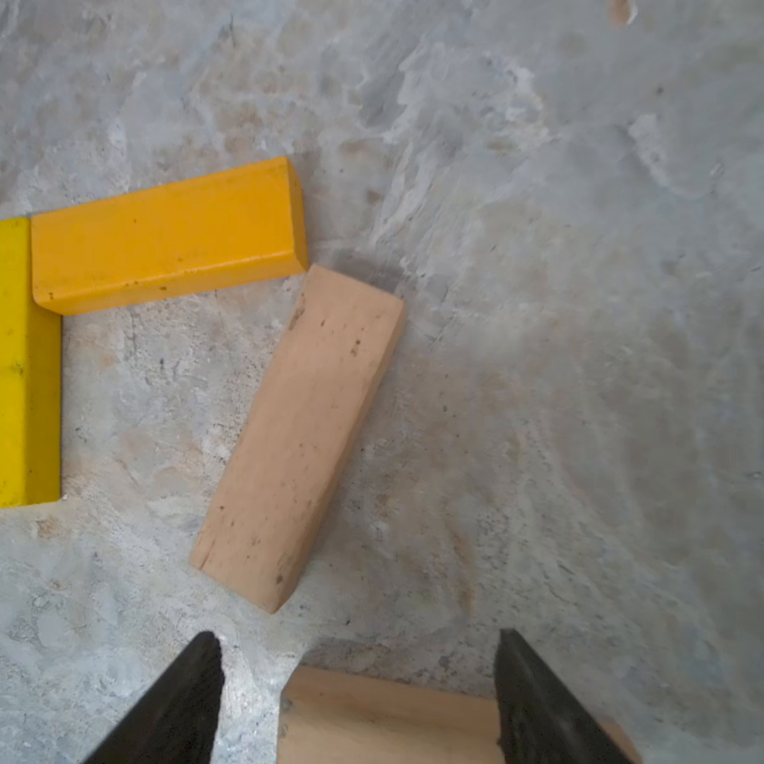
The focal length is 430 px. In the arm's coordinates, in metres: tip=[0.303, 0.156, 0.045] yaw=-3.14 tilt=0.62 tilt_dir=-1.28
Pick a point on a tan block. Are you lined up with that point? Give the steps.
Tan block: pixel (388, 718)
Where the gripper would land if lowered vertically: (378, 599)
Error right in the image ≈ 0.005 m
Error up in the image ≈ -0.024 m
Image right, in the arm's axes = (cos(yaw), sin(yaw)) = (cos(-3.14), sin(-3.14)) = (-1.000, -0.002)
Image up, in the arm's axes = (-sin(yaw), cos(yaw)) = (0.002, -1.000)
Move = error right × image right + error up × image up = 0.005 × (-1.000, -0.002) + (-0.024) × (0.002, -1.000) = (-0.005, 0.024) m
New position = tip + move = (0.303, 0.156) + (-0.005, 0.024) = (0.298, 0.180) m
Length of the move = √((-0.005)² + 0.024²) = 0.025 m
Lined up (within 0.02 m)? 0.025 ≥ 0.02, so no
